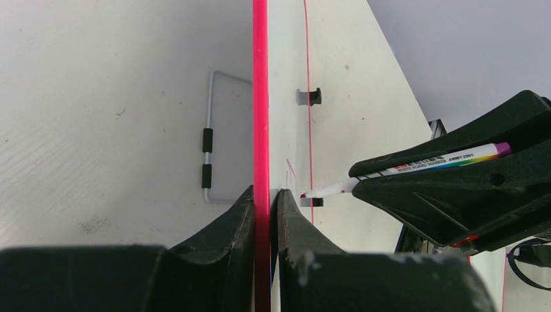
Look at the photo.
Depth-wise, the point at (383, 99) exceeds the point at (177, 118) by 29 centimetres.
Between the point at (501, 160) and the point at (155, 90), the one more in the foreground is the point at (501, 160).
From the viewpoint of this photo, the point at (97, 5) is 27 centimetres away.
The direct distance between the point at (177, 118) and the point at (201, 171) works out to 6 centimetres.
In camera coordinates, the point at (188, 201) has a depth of 31 centimetres.
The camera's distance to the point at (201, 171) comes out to 32 centimetres.
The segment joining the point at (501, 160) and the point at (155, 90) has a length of 29 centimetres.
